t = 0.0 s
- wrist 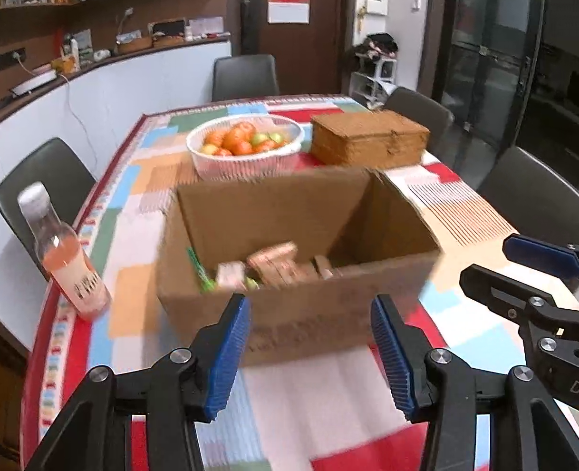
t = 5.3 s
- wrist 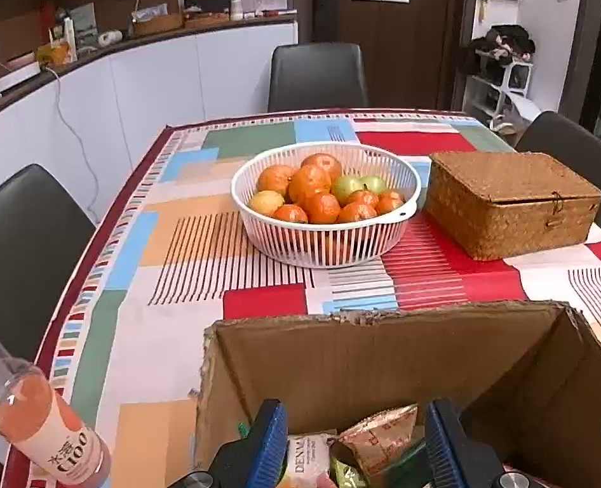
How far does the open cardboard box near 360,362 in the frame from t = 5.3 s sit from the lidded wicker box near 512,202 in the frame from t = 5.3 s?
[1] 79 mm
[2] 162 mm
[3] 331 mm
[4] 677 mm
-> [3]
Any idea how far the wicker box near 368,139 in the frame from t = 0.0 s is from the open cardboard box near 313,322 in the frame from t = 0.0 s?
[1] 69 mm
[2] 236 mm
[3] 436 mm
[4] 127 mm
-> [3]
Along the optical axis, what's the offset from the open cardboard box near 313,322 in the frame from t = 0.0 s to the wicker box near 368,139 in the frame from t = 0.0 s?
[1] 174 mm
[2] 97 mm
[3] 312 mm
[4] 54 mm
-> [3]
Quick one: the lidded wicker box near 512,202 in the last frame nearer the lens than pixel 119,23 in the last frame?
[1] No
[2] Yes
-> [2]
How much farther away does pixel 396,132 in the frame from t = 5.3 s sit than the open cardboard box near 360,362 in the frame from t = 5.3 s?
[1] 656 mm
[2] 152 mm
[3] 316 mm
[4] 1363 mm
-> [1]
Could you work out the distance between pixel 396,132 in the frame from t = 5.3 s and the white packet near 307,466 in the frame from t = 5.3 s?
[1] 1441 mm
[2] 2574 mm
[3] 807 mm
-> [3]
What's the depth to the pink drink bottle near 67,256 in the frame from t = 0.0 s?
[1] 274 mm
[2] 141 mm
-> [1]
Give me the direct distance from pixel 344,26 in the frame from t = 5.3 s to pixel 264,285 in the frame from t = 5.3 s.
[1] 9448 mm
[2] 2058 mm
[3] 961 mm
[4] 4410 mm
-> [2]
